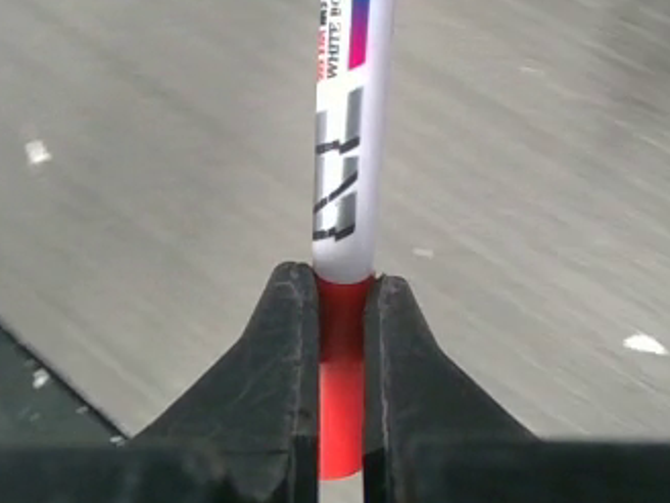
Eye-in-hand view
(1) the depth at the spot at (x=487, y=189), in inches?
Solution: 12.0 in
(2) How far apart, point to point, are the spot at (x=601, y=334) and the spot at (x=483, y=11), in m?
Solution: 0.116 m
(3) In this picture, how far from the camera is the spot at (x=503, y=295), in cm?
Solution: 31.3 cm
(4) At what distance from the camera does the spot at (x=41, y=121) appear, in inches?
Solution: 16.0 in
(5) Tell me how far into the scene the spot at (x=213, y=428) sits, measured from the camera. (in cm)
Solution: 8.4 cm
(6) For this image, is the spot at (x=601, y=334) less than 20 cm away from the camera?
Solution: No
